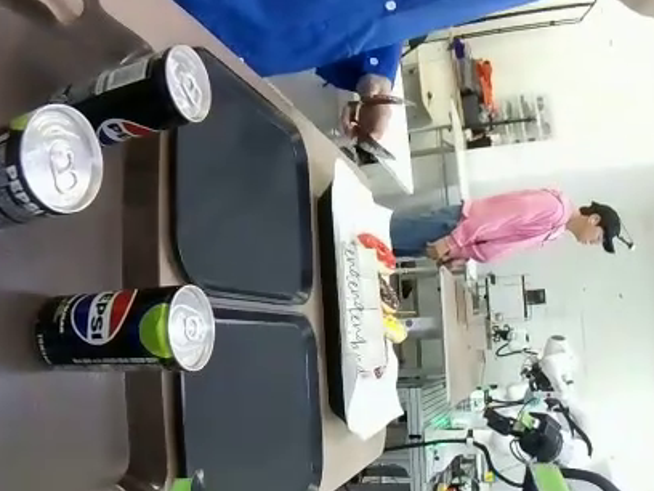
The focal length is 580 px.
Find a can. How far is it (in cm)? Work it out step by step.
Location: (121, 331)
Edge pixels: (125, 289), (125, 365)
Apparent span = 365 - 289 = 76 px
Physical span ≈ 4.5 cm
Distance from the camera = focal length · physical span / apparent span = 580 · 4.5 / 76 = 34.3 cm
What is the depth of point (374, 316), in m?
0.955
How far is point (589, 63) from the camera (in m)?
3.692
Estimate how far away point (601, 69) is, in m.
3.660
